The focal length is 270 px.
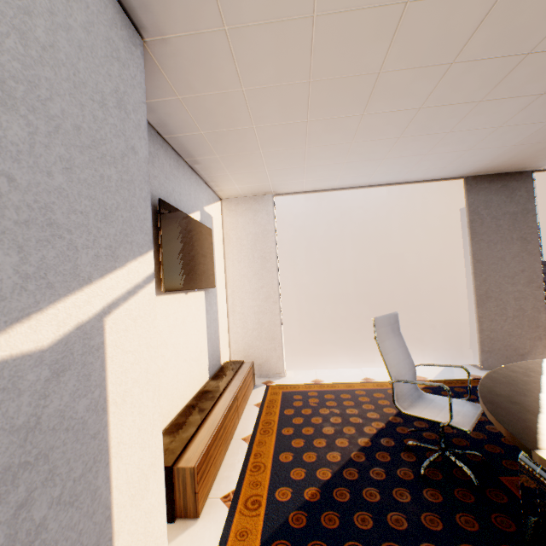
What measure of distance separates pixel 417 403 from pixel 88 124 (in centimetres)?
288

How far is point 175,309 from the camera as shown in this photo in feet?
8.77

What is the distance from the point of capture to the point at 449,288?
15.3 feet

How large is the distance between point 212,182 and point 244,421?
10.2ft

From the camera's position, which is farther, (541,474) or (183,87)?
(183,87)

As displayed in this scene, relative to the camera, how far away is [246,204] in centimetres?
458

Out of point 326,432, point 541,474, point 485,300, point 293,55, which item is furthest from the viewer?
point 485,300

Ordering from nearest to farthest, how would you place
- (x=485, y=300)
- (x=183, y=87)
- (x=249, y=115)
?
(x=183, y=87)
(x=249, y=115)
(x=485, y=300)

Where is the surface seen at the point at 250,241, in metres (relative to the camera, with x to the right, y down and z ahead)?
(-0.38, -0.53, 4.55)

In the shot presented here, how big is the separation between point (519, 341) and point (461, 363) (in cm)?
86

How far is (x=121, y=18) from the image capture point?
1.40 metres

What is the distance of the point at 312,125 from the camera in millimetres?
2598

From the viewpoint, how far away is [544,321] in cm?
411

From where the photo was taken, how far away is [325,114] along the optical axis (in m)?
2.44

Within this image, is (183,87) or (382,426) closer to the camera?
(183,87)

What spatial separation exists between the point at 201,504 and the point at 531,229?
5464mm

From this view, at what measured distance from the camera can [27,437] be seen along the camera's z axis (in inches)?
31.3

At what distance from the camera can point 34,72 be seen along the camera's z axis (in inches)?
35.2

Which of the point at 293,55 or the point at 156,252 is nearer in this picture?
the point at 293,55

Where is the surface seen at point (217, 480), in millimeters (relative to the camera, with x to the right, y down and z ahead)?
(-437, 1648, 2166)

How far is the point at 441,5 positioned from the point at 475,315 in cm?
409

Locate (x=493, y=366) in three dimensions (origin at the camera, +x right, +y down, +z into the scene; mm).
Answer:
(3354, 1421, 4152)

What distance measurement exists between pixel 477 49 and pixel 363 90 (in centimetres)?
73
